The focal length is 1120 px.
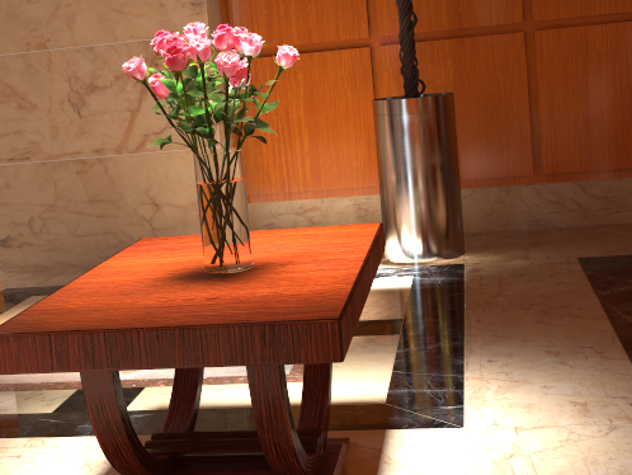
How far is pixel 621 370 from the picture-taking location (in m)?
3.50

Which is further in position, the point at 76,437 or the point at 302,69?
the point at 302,69

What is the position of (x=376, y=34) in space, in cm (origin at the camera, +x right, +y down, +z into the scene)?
(32, -109, 604)

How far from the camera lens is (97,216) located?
6059 mm

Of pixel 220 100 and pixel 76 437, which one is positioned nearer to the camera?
pixel 220 100

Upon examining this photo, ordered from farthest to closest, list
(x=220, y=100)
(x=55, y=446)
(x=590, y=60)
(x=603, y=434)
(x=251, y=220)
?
(x=251, y=220), (x=590, y=60), (x=55, y=446), (x=603, y=434), (x=220, y=100)

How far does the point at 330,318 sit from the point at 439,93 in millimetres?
3641

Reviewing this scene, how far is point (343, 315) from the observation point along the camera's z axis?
217 centimetres

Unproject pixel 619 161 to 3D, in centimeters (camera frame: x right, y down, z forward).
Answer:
(157, -40, 598)

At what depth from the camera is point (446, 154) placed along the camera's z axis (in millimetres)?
5396

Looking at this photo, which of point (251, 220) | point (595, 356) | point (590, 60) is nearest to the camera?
point (595, 356)

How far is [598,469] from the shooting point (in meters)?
2.74

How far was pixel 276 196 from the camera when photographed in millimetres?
6262

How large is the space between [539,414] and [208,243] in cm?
109

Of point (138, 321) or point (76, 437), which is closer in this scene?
point (138, 321)

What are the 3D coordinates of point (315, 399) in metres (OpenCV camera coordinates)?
(0.00, 0.42, 2.98)

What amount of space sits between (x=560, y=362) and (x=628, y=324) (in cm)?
52

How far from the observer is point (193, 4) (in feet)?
19.0

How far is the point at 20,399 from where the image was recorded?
3658 millimetres

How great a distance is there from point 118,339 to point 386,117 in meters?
3.37

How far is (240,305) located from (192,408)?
2.59 ft

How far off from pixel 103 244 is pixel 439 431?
3.39 meters

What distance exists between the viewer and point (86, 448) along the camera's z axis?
3.13 metres
